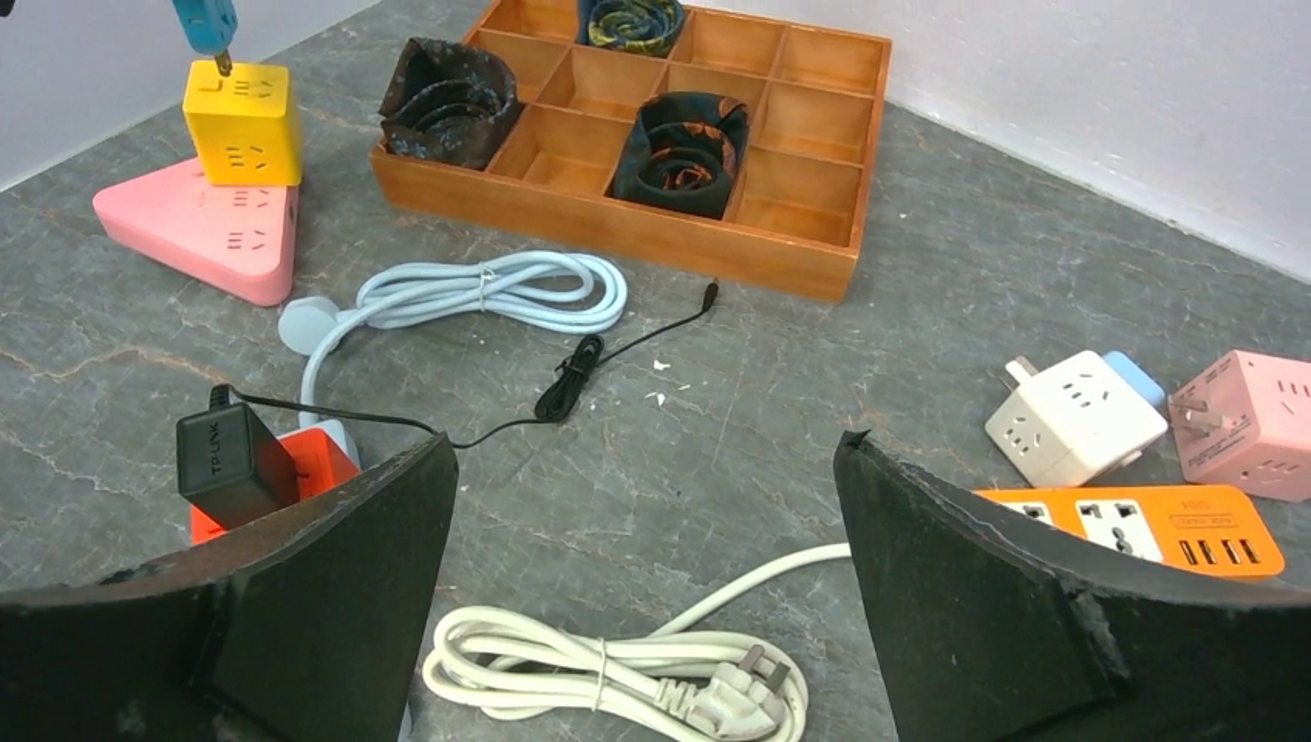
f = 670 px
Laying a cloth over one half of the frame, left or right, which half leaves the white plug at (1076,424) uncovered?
left

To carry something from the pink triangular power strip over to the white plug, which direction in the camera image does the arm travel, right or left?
right

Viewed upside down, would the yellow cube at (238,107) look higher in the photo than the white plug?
no

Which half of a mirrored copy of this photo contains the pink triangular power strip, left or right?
right

